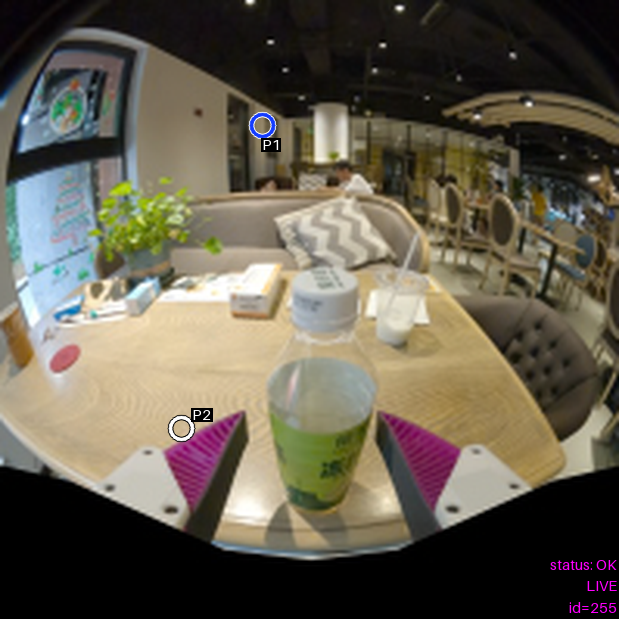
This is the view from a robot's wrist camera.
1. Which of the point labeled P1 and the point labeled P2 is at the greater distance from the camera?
The point labeled P1.
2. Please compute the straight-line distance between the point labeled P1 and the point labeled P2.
Roughly 5433 mm.
